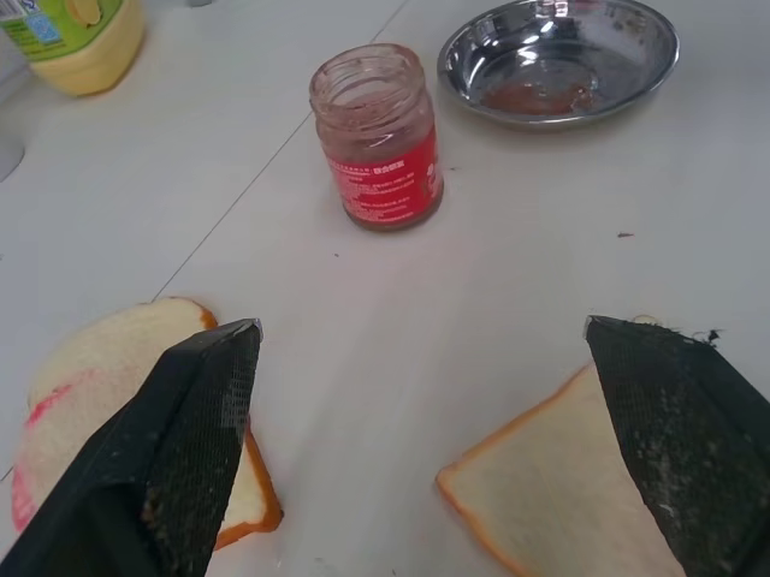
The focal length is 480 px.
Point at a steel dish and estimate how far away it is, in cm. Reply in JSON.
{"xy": [558, 60], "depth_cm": 31.5}
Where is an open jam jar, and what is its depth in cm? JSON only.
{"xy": [377, 137], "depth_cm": 20.9}
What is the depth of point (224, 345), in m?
0.08
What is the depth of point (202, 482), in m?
0.07
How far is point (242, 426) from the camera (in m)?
0.09
